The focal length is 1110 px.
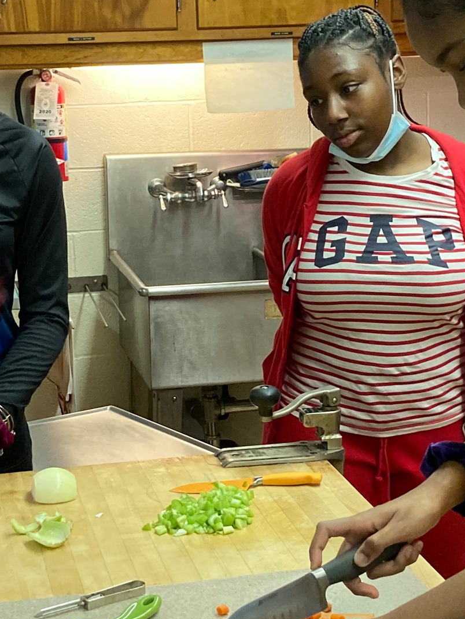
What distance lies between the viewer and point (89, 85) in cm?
369

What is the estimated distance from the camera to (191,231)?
12.5ft

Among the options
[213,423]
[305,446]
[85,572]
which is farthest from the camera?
[213,423]

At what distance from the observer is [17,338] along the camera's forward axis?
1.80 m

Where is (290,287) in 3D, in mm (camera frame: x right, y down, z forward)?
(108, -42, 2050)

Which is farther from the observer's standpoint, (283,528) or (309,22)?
(309,22)

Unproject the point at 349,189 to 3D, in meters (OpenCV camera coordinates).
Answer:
(0.22, -0.23, 2.06)

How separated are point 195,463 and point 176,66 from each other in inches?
86.5

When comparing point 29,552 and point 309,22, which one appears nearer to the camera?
point 29,552

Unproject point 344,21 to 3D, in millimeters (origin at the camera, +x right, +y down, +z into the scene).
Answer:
(208, -537, 2043)

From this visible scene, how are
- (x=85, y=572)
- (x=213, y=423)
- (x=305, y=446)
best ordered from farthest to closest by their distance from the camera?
(x=213, y=423), (x=305, y=446), (x=85, y=572)

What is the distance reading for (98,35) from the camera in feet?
11.2

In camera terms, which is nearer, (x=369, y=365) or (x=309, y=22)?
(x=369, y=365)

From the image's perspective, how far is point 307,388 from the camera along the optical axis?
6.71 feet

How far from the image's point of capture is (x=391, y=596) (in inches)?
53.7

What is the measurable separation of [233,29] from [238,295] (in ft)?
3.14

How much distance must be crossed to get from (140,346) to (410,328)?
139 centimetres

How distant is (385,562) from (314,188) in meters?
1.01

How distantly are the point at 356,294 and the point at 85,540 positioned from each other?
0.71 m

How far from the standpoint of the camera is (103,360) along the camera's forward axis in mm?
3860

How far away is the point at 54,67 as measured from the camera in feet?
11.3

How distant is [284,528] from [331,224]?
0.67 meters

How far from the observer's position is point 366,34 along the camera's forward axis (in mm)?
2030
